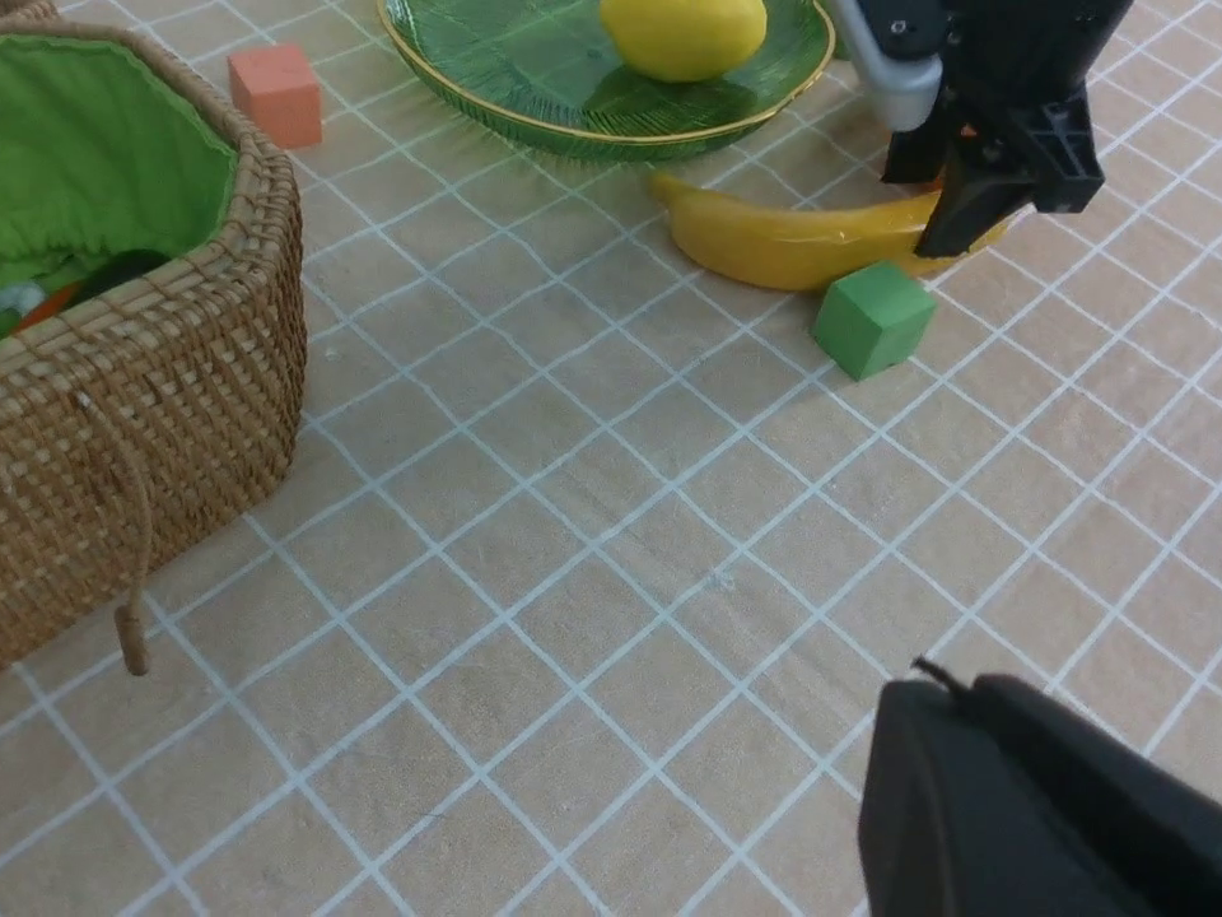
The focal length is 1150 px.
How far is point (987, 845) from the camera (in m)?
0.09
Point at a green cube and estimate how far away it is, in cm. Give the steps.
Location: (873, 316)
Opposite edges: (833, 358), (912, 279)
Size in pixels = √((912 - 833)² + (358 - 279)²) = 112 px
Physical size ≈ 5.0 cm
Depth = focal length · physical size / size in pixels = 1150 · 5.0 / 112 = 51.3 cm
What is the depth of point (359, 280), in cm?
55.4
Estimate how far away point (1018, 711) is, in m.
0.10
